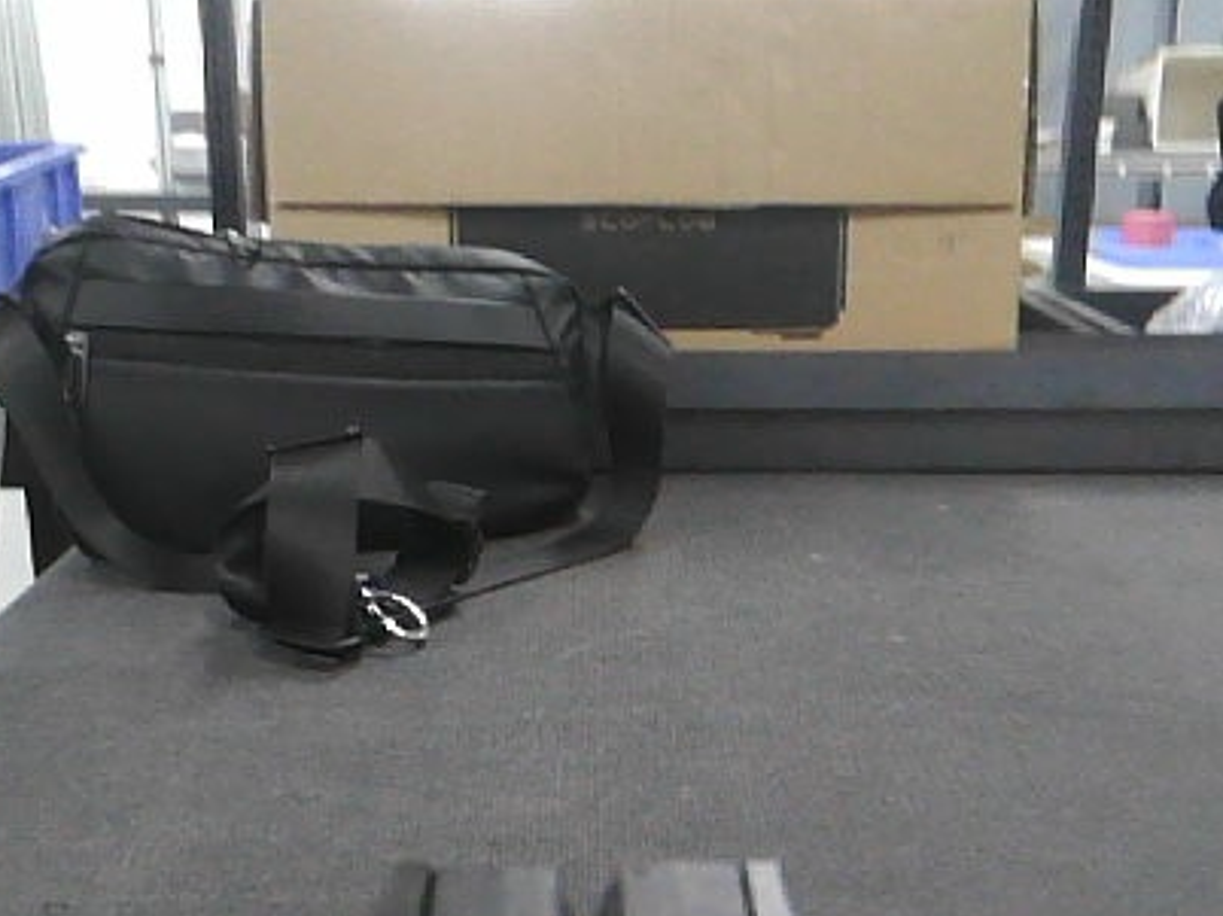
Determine whether the black bag seen at x=244, y=418 is narrower than 30 inches.
(a) Yes
(b) No
Answer:
(a) Yes
Please compute the straight-line distance between the cardboard box seen at x=737, y=144 and the black bag seen at x=244, y=418.
(a) 24.4 inches
(b) 13.2 inches
Answer:
(b) 13.2 inches
Which object, the black bag seen at x=244, y=418 or the cardboard box seen at x=737, y=144, has more distance to the camera?
(a) the cardboard box
(b) the black bag
Answer:
(a) the cardboard box
